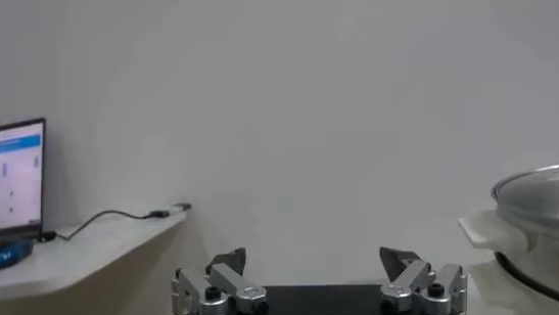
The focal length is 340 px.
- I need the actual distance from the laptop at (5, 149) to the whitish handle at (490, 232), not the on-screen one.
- about 925 millimetres
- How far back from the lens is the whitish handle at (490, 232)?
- about 332 millimetres
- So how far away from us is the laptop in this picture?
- about 732 millimetres
